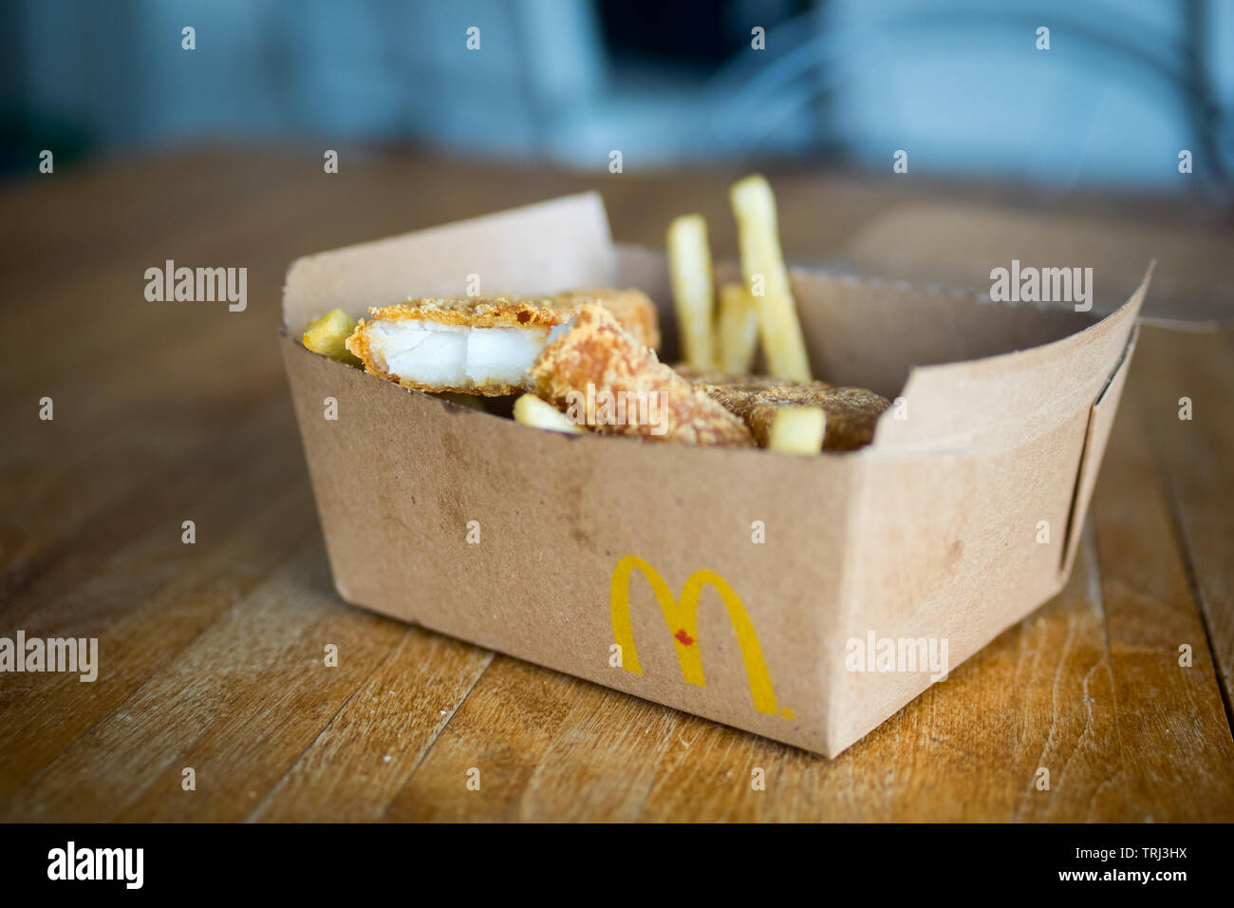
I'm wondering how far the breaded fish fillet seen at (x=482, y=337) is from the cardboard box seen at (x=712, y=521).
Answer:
About 7.3 cm.
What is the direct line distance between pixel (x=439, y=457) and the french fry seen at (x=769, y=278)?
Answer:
About 12.2 cm, straight-line.
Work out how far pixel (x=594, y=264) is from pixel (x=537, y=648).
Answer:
Roughly 15.1 cm in a straight line.
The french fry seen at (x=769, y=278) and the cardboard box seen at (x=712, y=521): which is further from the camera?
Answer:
The french fry is deeper.
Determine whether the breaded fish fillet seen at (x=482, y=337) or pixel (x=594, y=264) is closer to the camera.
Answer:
The breaded fish fillet seen at (x=482, y=337), by the look of it.
